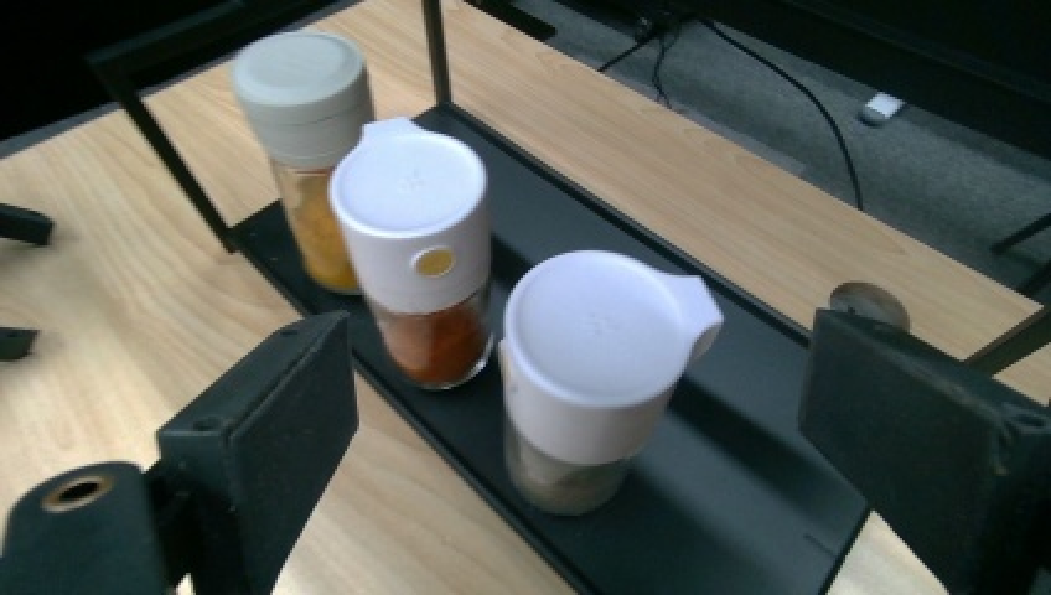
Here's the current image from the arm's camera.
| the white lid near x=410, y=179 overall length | 0.078 meters |
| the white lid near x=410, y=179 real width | 0.054 meters |
